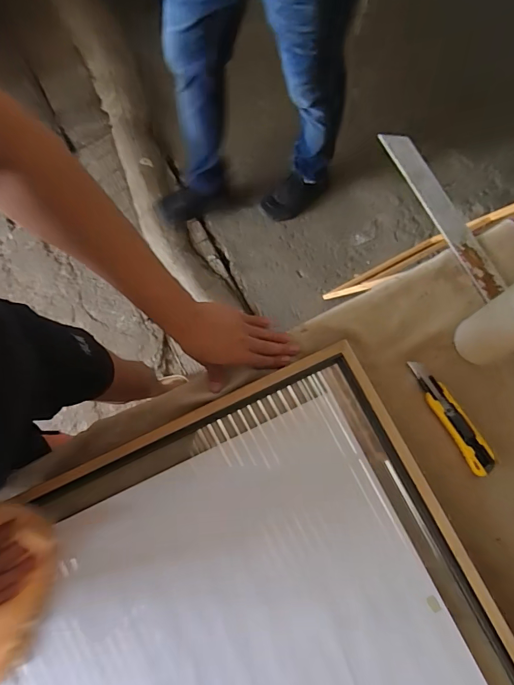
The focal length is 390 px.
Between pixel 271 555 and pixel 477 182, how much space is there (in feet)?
5.124

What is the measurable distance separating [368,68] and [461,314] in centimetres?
152.6

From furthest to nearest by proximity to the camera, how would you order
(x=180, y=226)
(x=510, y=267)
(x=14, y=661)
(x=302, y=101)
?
(x=180, y=226), (x=302, y=101), (x=510, y=267), (x=14, y=661)

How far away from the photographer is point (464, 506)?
19.09 inches

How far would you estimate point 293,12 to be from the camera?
875 mm

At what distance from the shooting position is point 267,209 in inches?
59.62

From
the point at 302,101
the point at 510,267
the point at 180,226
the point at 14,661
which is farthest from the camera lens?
the point at 180,226

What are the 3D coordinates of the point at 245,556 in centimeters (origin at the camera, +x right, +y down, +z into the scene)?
(-1.5, 30.4, 51.2)

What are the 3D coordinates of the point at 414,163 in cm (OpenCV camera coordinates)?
(25.0, -27.0, 67.0)

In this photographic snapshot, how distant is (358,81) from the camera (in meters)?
1.735

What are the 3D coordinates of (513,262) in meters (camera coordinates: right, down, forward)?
(0.376, -0.106, 0.598)

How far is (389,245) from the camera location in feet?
4.898

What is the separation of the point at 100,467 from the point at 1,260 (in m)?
1.344

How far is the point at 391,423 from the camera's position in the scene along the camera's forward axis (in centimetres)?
50.9

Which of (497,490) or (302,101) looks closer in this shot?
(497,490)

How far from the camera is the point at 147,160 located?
5.198 ft

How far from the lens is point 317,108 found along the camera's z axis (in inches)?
43.91

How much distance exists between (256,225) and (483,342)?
112.9 centimetres

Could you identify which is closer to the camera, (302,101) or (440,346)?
(440,346)

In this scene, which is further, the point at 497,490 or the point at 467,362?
the point at 467,362

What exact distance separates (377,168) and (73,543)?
4.943 ft

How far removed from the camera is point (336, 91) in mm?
1084

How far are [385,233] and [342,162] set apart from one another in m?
0.298
